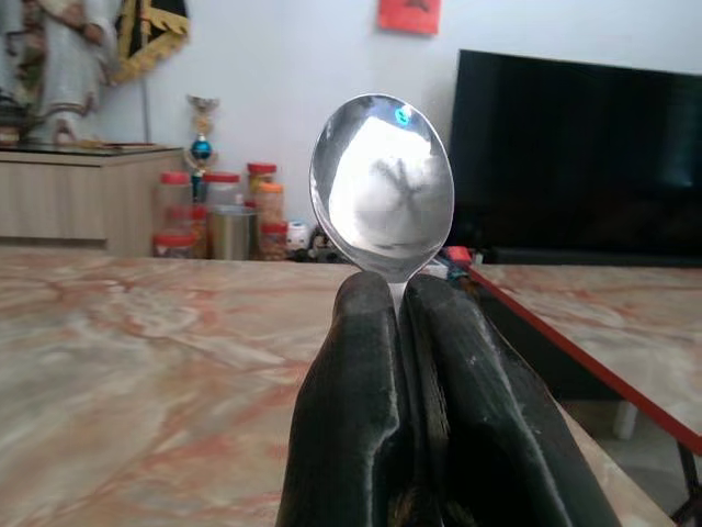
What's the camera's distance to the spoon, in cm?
12.1 centimeters.
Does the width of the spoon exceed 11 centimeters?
No.
